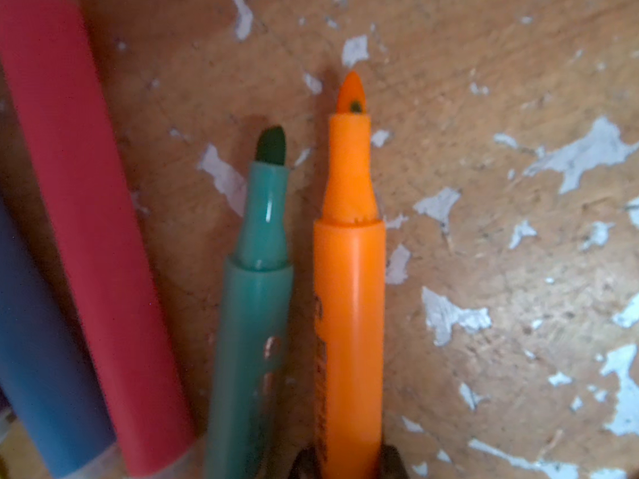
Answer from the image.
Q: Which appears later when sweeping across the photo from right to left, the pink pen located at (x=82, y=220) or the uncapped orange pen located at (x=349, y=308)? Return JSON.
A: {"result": "the pink pen"}
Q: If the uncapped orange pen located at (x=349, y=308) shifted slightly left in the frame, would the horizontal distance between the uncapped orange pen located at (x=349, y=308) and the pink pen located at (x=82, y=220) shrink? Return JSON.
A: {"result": "yes"}
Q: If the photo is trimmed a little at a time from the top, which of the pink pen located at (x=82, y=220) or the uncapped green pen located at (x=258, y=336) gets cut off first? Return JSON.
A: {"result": "the pink pen"}
